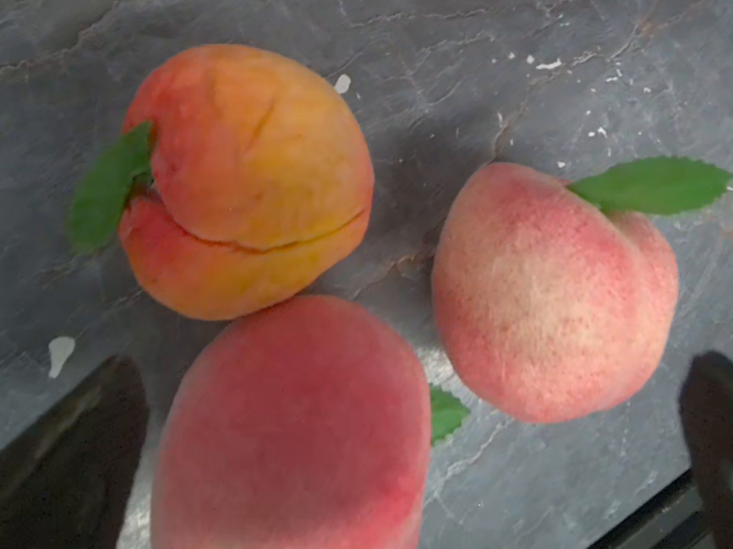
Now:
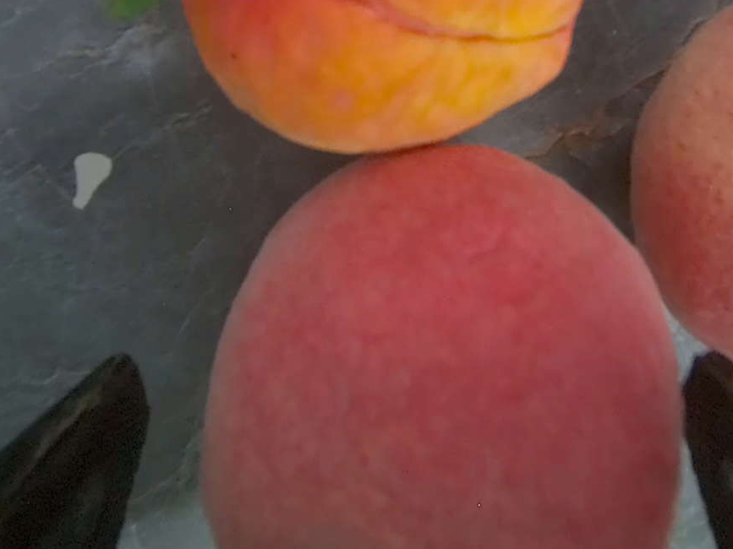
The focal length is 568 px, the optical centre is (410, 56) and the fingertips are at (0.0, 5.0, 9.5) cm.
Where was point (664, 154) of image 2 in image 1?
[438, 277]
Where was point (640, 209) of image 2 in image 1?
[435, 311]
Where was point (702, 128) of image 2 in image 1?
[451, 261]
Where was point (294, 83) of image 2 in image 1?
[189, 291]
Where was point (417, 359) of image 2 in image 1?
[260, 434]
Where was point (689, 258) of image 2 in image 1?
[454, 343]
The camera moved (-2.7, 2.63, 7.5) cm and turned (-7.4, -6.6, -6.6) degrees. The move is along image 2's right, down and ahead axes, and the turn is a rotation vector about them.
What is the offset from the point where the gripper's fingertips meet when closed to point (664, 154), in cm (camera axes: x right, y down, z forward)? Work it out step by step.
Match in image 1: (438, 277)
Lens distortion: small
Without the rotation = (438, 277) rotated by (7.4, 6.6, 6.6) degrees = (481, 203)
Shift in x = 481 - 664 = -183 px
Pixels from centre = 481 - 410 = 71 px
Depth = (focal length * move right - pixels from centre * move ahead) / shift = (568 * (-2.7) - 71 * 7.5) / (-183) = (-1533.6 - 532.5) / (-183) = -2066.1 / (-183) = 11.3 cm
Right of the camera ~ 5.1 cm
Down from the camera ~ 1.8 cm
Offset = (right, down, depth) - fingertips = (5.1, 1.8, 11.3) - (0.0, 5.0, 9.5) = (5.1, -3.2, 1.8) cm
Between the fingers? no
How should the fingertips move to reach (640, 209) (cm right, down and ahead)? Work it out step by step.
Match in image 1: (435, 311)
Lens distortion: small
Without the rotation = (435, 311) rotated by (7.4, 6.6, 6.6) degrees = (474, 234)
Shift in x = 474 - 640 = -166 px
Pixels from centre = 474 - 410 = 64 px
Depth = (focal length * move right - pixels from centre * move ahead) / shift = (568 * (-2.7) - 64 * 7.5) / (-166) = (-1533.6 - 480) / (-166) = -2013.6 / (-166) = 12.1 cm
Right of the camera ~ 4.9 cm
Down from the camera ~ 3.1 cm
Offset = (right, down, depth) - fingertips = (4.9, 3.1, 12.1) - (0.0, 5.0, 9.5) = (4.9, -1.9, 2.6) cm
Between the fingers? no
